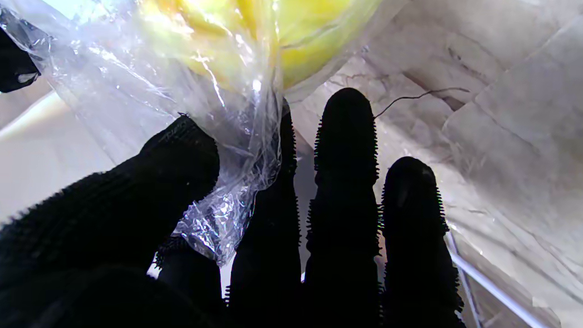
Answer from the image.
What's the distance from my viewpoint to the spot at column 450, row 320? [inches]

about 3.9 inches

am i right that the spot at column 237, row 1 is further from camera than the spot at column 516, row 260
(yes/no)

no

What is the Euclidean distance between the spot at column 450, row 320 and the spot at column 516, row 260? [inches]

about 4.5 inches

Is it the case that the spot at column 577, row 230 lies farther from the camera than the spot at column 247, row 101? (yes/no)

yes

